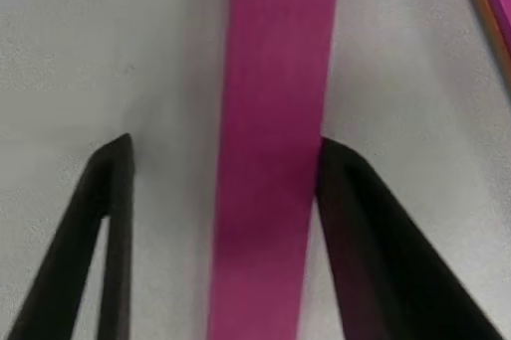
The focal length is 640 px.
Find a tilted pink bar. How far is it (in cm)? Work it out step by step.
Position in the image: (278, 136)
Endpoints: (220, 128), (320, 136)
Span in pixels = √((320 − 220)² + (136 − 128)²) = 100 px
Physical span ≈ 1.8 cm
Distance = focal length × physical span ÷ span in pixels = 640 × 1.8 ÷ 100 = 11.5 cm
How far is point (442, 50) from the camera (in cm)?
11.7
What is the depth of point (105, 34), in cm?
11.7
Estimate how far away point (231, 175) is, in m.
0.12
